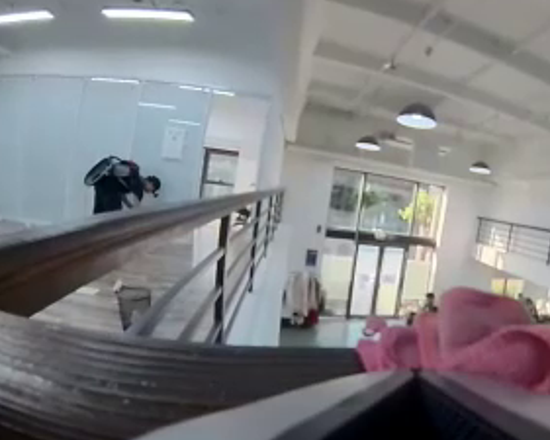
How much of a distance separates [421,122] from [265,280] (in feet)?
8.657

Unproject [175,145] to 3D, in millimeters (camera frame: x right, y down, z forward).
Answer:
(-1488, -1058, 4543)

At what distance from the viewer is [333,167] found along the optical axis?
7412mm

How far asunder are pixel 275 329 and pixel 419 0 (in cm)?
403.0

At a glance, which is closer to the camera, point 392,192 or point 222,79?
point 222,79

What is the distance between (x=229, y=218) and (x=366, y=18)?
3.795 m

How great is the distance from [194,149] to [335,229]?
430.7 cm

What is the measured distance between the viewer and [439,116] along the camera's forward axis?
583.1 centimetres

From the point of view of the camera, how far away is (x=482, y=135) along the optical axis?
584.3 centimetres

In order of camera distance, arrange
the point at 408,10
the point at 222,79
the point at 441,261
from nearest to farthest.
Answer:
the point at 408,10
the point at 222,79
the point at 441,261

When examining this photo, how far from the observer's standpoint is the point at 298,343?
266.28 inches

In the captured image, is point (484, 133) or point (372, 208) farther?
point (372, 208)

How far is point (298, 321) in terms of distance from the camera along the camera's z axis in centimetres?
752.5

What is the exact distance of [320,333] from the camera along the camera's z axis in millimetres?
7223

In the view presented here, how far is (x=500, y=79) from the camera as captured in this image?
3.714 meters

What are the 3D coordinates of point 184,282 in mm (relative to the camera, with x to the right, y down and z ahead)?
(-275, 184, 938)

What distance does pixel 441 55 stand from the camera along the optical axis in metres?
3.766
